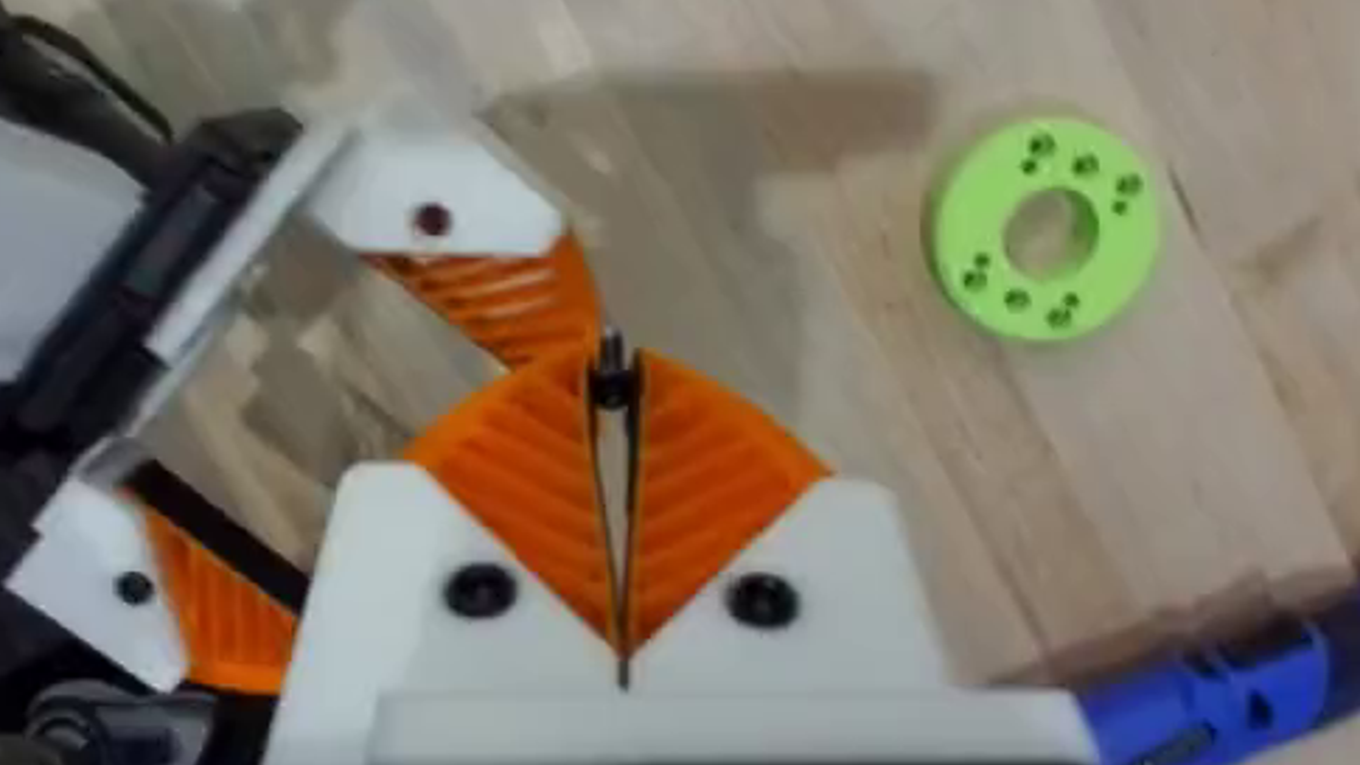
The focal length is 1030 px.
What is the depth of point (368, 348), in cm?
43.9
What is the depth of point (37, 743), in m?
1.351
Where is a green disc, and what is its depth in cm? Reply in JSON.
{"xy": [1036, 158], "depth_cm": 39.8}
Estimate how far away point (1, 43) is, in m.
0.244
